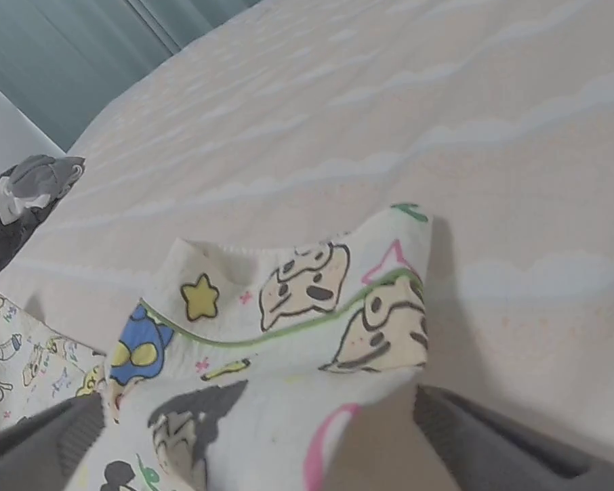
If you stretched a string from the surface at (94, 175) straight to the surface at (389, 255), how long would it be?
0.637 metres
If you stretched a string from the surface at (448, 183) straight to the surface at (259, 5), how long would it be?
0.944 metres
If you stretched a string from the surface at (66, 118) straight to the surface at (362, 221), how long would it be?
2.521 metres
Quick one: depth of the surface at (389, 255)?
0.115 metres
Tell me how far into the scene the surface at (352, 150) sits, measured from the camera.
0.203 metres
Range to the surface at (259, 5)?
0.828 metres
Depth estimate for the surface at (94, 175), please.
0.573 metres
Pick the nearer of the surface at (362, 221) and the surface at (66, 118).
the surface at (362, 221)
